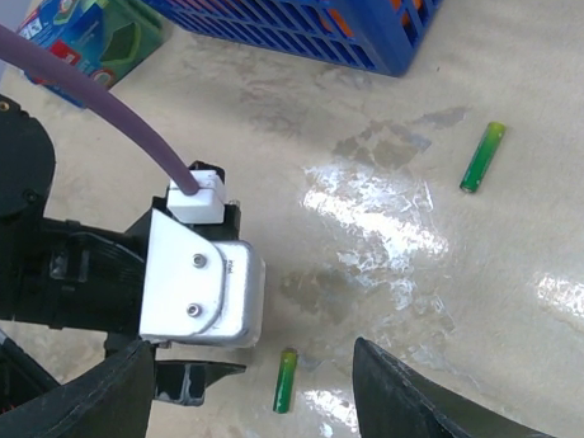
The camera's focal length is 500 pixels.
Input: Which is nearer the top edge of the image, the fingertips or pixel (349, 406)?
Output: The fingertips are closer to the top edge than pixel (349, 406).
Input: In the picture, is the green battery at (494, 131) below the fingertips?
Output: No.
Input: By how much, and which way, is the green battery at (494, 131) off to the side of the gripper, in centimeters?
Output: Best guess: 14.6 centimeters right.
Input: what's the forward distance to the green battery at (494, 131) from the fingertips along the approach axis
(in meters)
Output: Looks like 0.185 meters.
